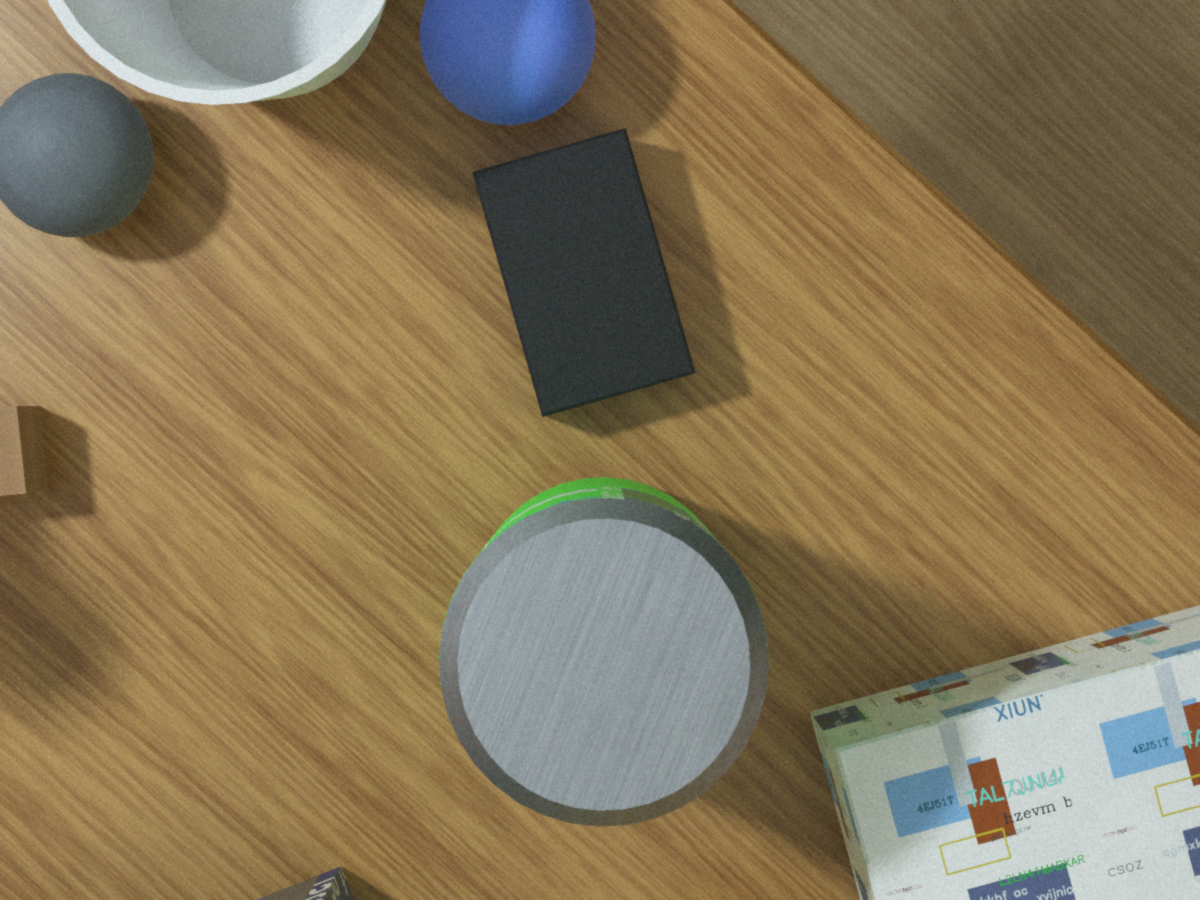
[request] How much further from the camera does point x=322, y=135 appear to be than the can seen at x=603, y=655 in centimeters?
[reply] Depth difference is 11.9 cm.
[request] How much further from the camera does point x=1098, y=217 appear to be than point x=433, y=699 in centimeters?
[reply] Depth difference is 90.4 cm.
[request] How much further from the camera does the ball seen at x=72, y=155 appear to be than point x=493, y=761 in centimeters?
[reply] Depth difference is 8.0 cm.
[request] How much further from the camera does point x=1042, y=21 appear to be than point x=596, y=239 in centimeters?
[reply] Depth difference is 92.4 cm.
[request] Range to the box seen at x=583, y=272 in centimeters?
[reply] It's roughly 52.4 cm from the lens.
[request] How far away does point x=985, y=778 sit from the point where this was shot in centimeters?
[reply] I'd say 48.7 cm.
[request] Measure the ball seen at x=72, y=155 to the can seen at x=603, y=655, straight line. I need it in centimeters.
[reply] Straight line: 18.5 cm.
